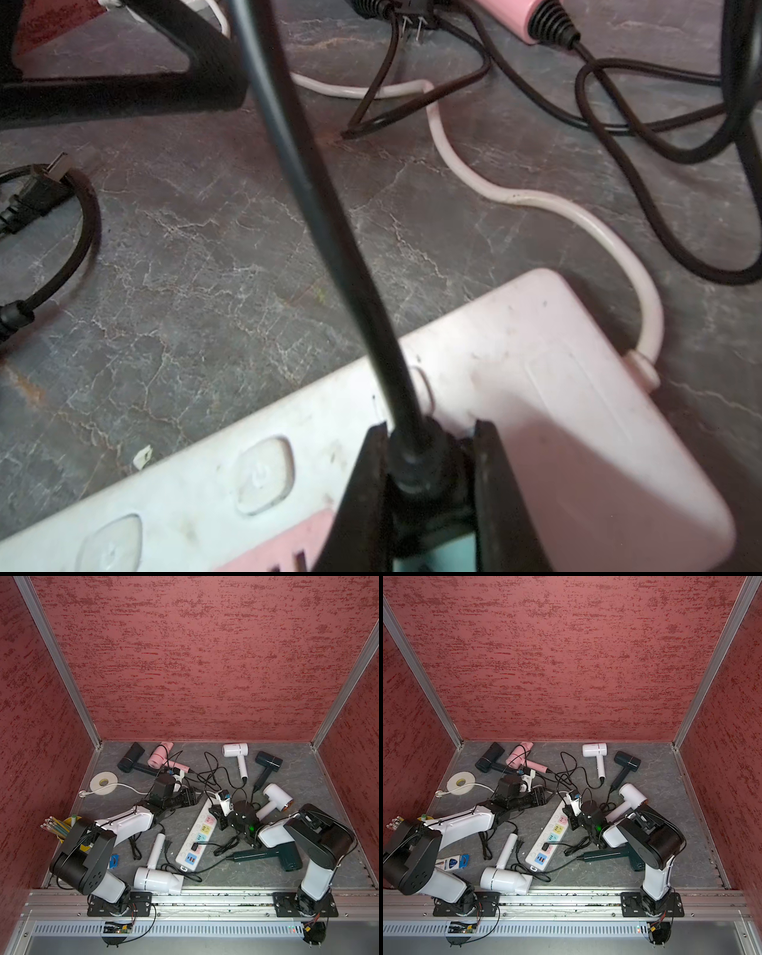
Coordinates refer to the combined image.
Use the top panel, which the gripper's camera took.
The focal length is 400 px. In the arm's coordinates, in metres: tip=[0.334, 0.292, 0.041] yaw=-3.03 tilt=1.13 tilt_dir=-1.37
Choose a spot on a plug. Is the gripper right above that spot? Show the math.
Plug: at (419, 459)
Where the gripper would land: (439, 453)
Gap right in the picture ≈ 0.000 m
Gap up in the picture ≈ -0.005 m
Picture right, in the arm's axes = (cos(yaw), sin(yaw)) = (cos(-3.03), sin(-3.03)) = (-0.994, -0.111)
Picture up, in the arm's axes = (-sin(yaw), cos(yaw)) = (0.111, -0.994)
Move = gap right × picture right + gap up × picture up = 0.000 × (-0.994, -0.111) + (-0.005) × (0.111, -0.994) = (-0.001, 0.005) m
Goal = tip + move = (0.334, 0.292) + (-0.001, 0.005) = (0.333, 0.297) m
Length of the move = √((-0.001)² + 0.005²) = 0.005 m
Lined up (within 0.02 m)? 0.005 < 0.02, so yes
